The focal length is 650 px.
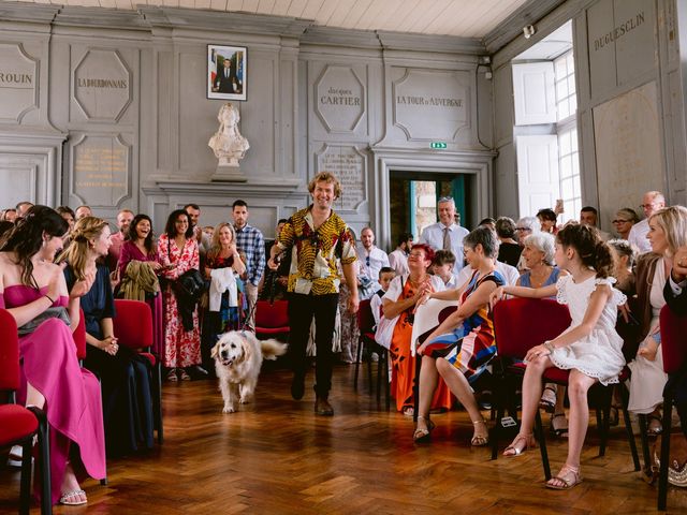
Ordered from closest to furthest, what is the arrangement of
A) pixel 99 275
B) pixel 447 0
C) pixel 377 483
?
1. pixel 377 483
2. pixel 99 275
3. pixel 447 0

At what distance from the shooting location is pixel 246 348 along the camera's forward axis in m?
4.43

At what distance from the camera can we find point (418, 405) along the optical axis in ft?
12.5

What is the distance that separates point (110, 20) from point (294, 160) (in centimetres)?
289

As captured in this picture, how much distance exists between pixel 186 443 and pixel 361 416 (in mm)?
1163

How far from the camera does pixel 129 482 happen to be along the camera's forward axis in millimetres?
2689

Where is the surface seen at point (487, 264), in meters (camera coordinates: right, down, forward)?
(0.78, 0.04, 3.47)

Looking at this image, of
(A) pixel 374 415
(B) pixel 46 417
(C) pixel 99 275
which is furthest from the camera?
(A) pixel 374 415

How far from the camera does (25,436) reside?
6.33 ft

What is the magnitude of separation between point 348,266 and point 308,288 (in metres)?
0.32

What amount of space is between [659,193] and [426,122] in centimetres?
409

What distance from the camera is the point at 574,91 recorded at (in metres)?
8.35

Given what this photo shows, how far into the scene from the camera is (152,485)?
2637mm

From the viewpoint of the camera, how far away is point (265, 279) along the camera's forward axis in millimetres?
6703

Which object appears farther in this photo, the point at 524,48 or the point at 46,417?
the point at 524,48

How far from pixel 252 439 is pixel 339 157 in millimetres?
5880

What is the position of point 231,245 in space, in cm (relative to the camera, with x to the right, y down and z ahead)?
(-105, -12, 604)

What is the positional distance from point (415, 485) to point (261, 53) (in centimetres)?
700

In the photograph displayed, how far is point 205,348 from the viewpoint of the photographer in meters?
6.16

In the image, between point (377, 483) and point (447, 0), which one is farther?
point (447, 0)

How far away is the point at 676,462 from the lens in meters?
2.53

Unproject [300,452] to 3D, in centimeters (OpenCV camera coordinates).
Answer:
(-21, 95, 317)

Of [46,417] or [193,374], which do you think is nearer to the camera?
[46,417]
